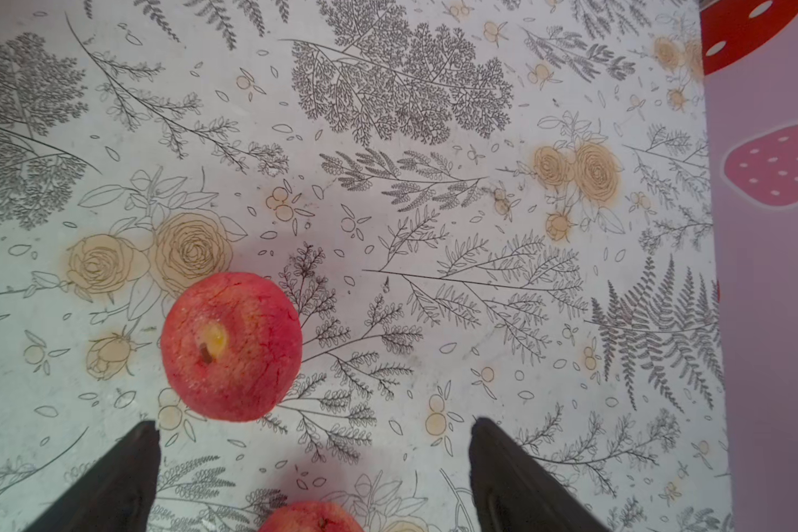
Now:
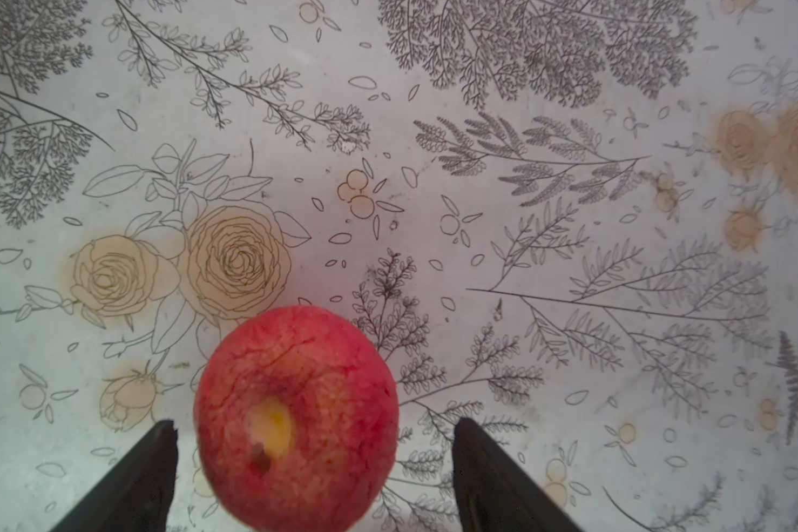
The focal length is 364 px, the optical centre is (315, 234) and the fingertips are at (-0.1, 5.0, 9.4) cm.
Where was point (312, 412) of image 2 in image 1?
[238, 324]
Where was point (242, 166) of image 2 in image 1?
[196, 185]
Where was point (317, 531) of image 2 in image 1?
[242, 400]
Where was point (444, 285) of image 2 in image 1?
[346, 268]
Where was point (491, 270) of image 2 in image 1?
[379, 256]
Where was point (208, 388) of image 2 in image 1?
[171, 319]
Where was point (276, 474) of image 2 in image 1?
[215, 364]
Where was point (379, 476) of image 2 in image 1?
[285, 369]
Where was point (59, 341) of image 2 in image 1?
[56, 312]
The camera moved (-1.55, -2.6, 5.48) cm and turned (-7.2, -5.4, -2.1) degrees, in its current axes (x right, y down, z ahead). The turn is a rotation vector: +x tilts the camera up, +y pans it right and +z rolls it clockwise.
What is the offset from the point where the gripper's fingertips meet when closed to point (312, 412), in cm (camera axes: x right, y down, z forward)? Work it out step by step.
Same point in image 1: (238, 324)
Lens distortion: small
Without the rotation = (238, 324) rotated by (7.2, 5.4, 2.1) degrees = (272, 274)
Parallax in y = 274 − 412 = -138 px
Pixels from centre = 274 − 234 = 40 px
Depth = (focal length × move down − pixels from centre × move ahead) ÷ parallax = (364 × (-2.6) − 40 × 5.48) ÷ (-138) = (-946.4 − 219.2) ÷ (-138) = -1165.6 ÷ (-138) = 8.4 cm
Right of the camera ≈ -0.1 cm
Down from the camera ≈ 3.9 cm
From the fingertips = (right, down, depth) − fingertips = (-0.1, 3.9, 8.4) − (-0.1, 5.0, 9.4) = (0.0, -1.1, -1.0) cm
Between the fingers? maybe
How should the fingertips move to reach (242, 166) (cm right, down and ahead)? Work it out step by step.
Same point in image 1: (196, 185)
Lens distortion: small
Without the rotation = (196, 185) rotated by (7.2, 5.4, 2.1) degrees = (233, 136)
Parallax in y = 136 − 166 = -30 px
Pixels from centre = 136 − 234 = -98 px
Depth = (focal length × move down − pixels from centre × move ahead) ÷ parallax = (364 × (-2.6) − (-98) × 5.48) ÷ (-30) = (-946.4 − (-537.04)) ÷ (-30) = -409.36 ÷ (-30) = 13.6 cm
Right of the camera = (x − centre x) × depth ÷ focal length = (242 − 315) × 13.6 ÷ 364 = -2.7 cm
Down from the camera = (y − centre y) × depth ÷ focal length = (166 − 234) × 13.6 ÷ 364 = -2.5 cm
From the fingertips = (right, down, depth) − fingertips = (-2.7, -2.5, 13.6) − (-0.1, 5.0, 9.4) = (-2.6, -7.5, 4.2) cm
Between the fingers? no
